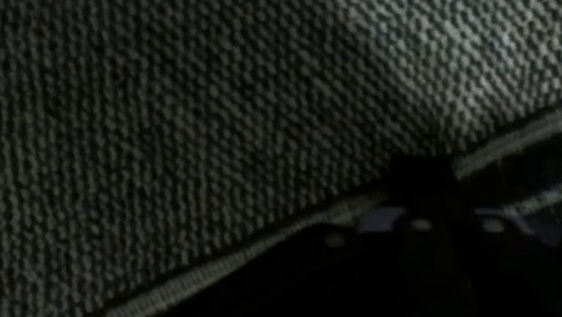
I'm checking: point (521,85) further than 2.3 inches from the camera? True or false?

True

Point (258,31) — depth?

14.3 centimeters.

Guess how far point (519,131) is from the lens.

Close to 14.6 centimeters.

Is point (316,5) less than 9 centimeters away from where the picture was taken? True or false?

False

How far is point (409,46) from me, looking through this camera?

Close to 14.4 centimeters.

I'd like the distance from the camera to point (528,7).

Depth: 14.4 centimeters.

